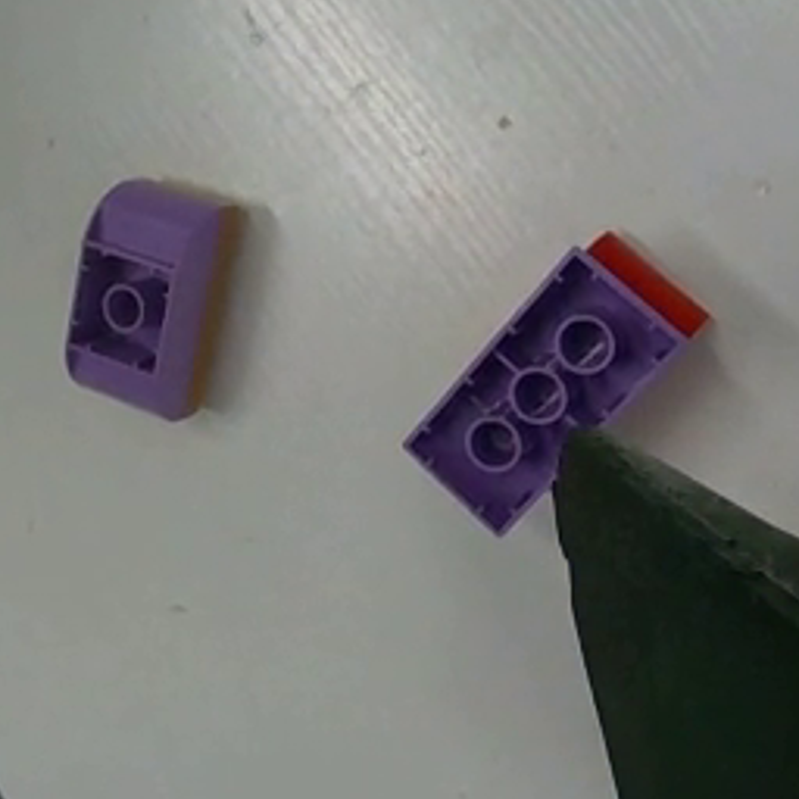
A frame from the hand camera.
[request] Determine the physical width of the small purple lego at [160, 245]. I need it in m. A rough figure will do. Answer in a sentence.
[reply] Measured across, the small purple lego at [160, 245] comes to 0.04 metres.
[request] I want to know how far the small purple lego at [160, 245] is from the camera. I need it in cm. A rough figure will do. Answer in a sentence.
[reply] In camera coordinates, the small purple lego at [160, 245] has a depth of 33 centimetres.
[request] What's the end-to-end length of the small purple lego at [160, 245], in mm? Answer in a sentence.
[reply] Measured along its longest side, the small purple lego at [160, 245] is about 61 millimetres.
